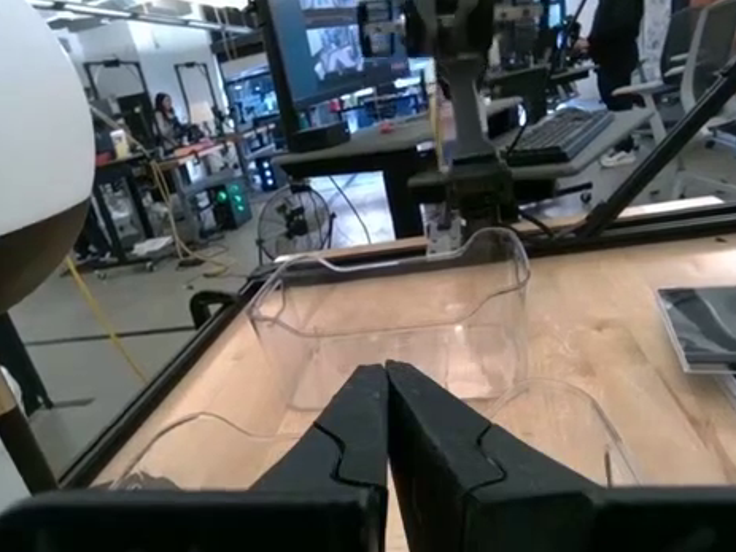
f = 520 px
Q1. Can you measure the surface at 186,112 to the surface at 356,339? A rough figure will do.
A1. 178 inches

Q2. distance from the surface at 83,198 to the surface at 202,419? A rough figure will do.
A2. 11 inches

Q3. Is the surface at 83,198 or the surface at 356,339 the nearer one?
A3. the surface at 83,198

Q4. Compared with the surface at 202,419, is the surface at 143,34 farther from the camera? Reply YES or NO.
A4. YES

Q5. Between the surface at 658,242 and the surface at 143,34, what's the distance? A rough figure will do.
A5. 186 inches

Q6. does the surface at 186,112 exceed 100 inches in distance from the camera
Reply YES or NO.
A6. YES

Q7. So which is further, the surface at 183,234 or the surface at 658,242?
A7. the surface at 183,234

